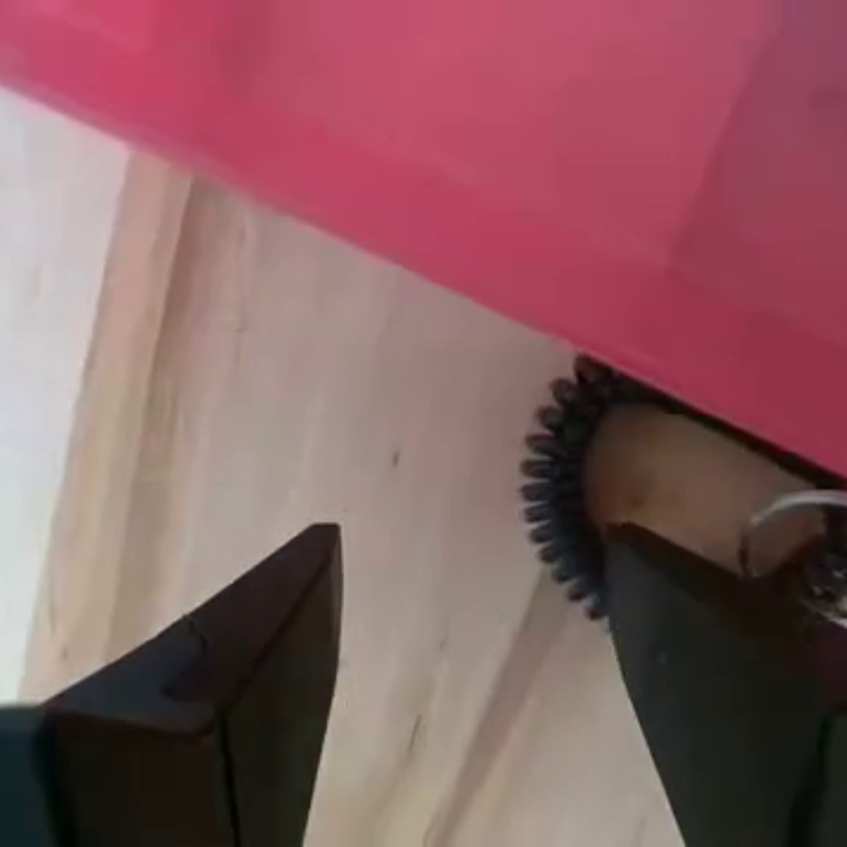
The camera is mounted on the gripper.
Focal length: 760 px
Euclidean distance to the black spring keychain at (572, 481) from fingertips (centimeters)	2
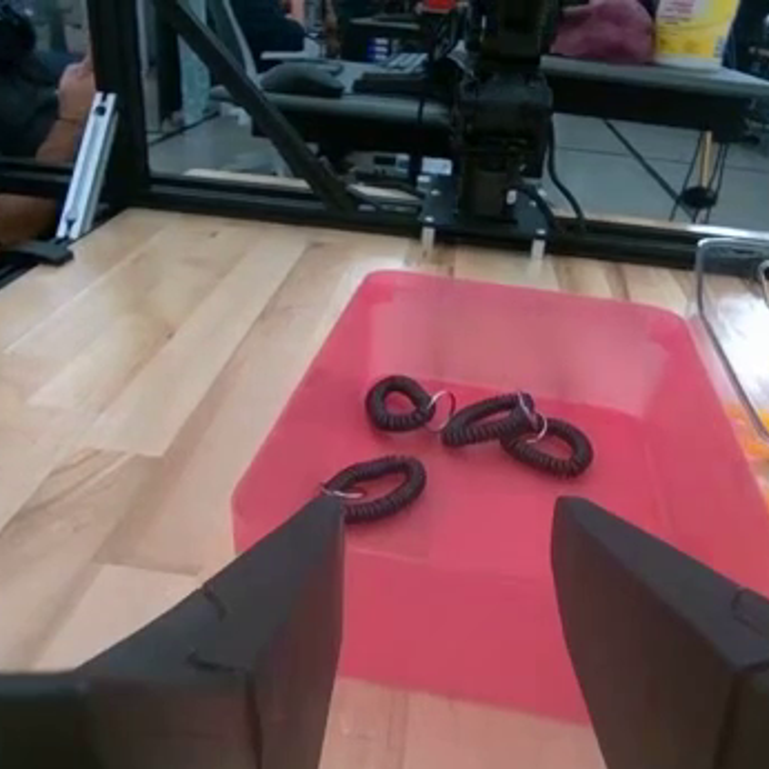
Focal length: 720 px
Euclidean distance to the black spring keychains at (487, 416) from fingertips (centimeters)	30
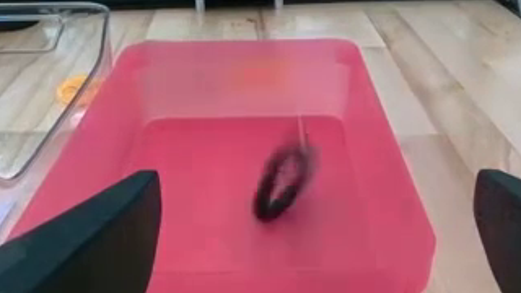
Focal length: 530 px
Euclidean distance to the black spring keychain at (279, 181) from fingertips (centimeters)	27
